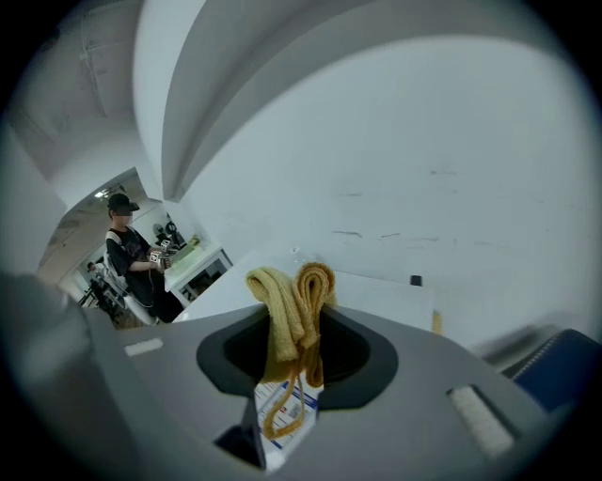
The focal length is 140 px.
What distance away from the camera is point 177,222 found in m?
1.715

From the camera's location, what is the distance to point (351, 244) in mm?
353

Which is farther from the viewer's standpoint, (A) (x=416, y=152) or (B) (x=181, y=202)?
(B) (x=181, y=202)

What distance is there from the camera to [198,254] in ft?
4.204

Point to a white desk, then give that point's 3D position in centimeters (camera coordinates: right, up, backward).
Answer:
[199,266], at (-89.5, -25.7, -109.5)

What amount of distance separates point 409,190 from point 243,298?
14.84 inches

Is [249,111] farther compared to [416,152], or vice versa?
[249,111]

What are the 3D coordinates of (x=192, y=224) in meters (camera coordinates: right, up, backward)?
(-1.505, 0.187, -1.691)

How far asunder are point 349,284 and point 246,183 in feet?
1.493

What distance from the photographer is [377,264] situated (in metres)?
0.334

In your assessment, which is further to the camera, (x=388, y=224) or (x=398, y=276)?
(x=398, y=276)

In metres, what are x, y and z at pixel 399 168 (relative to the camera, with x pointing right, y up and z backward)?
(0.167, 0.117, -0.199)

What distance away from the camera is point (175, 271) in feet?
3.693

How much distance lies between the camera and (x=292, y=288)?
0.300 ft

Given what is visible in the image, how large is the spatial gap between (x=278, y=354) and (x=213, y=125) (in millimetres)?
649

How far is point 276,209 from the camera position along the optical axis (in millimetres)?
449

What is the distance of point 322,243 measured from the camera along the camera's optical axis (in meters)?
0.414

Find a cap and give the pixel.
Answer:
(119, 202)

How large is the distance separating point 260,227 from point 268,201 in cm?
16.3
